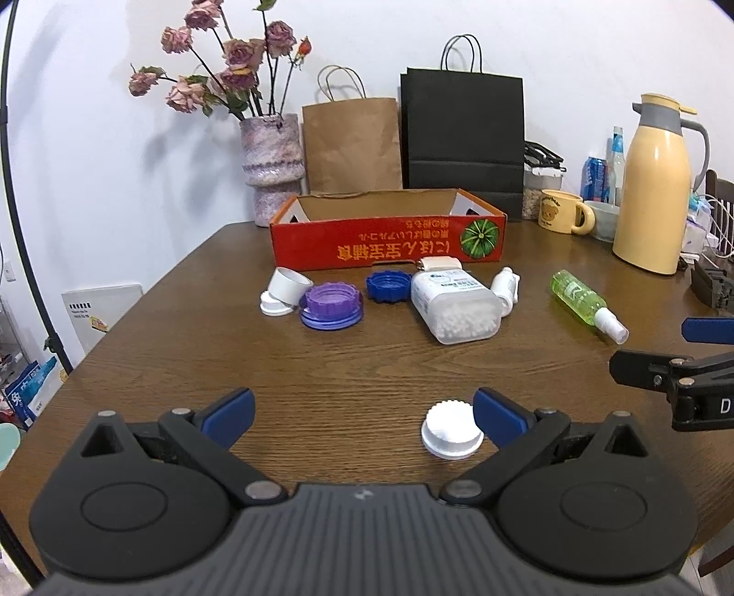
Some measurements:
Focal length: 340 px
[request] I want to know how far the surface at <226, 432> is from the camera. Give it in meters. Roughly is fine.
[reply] Its depth is about 0.11 metres.
[request] The surface at <474, 116> closer than 0.3 metres to the lens?
[reply] Nope
[request] Determine whether the surface at <246, 381> or the surface at <247, 88> is closer to the camera.
[reply] I'd say the surface at <246, 381>.
